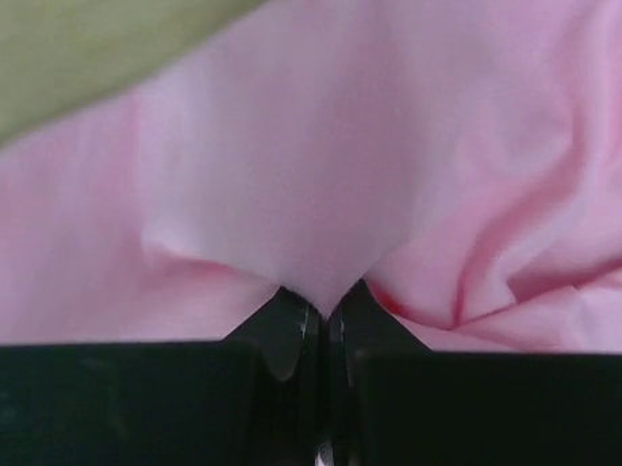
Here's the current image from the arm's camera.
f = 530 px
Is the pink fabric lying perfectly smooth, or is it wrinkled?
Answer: It is wrinkled, with visible folds.
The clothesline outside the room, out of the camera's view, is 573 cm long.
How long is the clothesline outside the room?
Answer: 573 cm
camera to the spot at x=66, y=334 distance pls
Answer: 21.9 cm
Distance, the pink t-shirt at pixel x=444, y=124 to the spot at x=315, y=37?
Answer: 5.1 cm
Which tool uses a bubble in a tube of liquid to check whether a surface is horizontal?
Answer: A spirit level
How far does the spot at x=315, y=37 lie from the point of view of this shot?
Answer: 17.0 cm
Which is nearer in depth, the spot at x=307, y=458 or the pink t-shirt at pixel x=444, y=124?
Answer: the spot at x=307, y=458
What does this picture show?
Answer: A close-up of the dark jaws of a gripper at a piece of soft pink fabric, with a patch of olive-beige surface in the top left corner.
